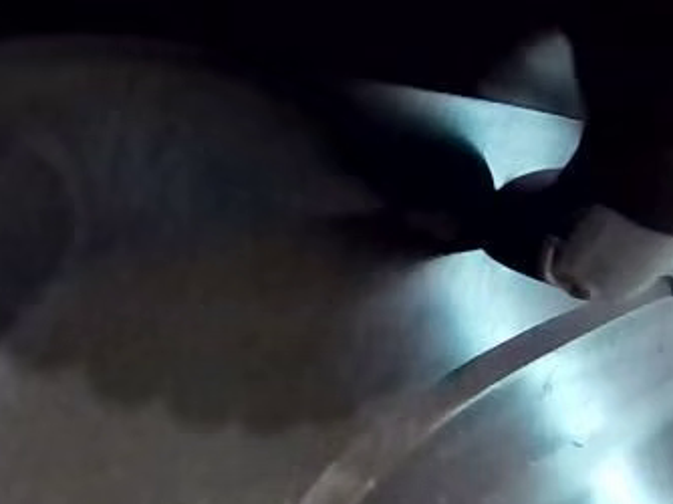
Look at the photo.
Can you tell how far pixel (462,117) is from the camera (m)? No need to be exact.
about 0.12 metres
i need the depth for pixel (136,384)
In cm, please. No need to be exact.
about 8 centimetres
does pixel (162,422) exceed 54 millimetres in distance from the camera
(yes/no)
yes
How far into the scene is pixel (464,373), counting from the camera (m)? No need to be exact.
about 0.12 metres
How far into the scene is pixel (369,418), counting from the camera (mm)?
about 109 millimetres
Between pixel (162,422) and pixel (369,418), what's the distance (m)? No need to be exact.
about 0.04 metres
